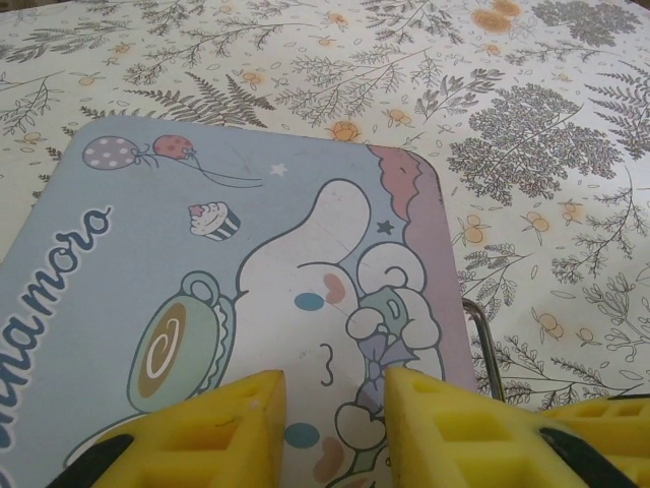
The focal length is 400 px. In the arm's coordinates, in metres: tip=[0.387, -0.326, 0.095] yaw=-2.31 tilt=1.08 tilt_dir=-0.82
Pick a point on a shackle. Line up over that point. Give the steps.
Shackle: pixel (484, 347)
Going straight down, the gripper lands at: (334, 392)
Error right in the picture ≈ 0.083 m
Error up in the picture ≈ 0.041 m
Picture right, in the arm's axes = (cos(yaw), sin(yaw)) = (cos(-2.31), sin(-2.31)) = (-0.674, -0.739)
Picture up, in the arm's axes = (-sin(yaw), cos(yaw)) = (0.739, -0.674)
Move = error right × picture right + error up × picture up = 0.083 × (-0.674, -0.739) + 0.041 × (0.739, -0.674) = (-0.026, -0.089) m
Goal = tip + move = (0.387, -0.326) + (-0.026, -0.089) = (0.361, -0.415) m
Length of the move = √((-0.026)² + (-0.089)²) = 0.093 m
Lined up before the move (within 0.02 m)? 0.093 ≥ 0.02, so no
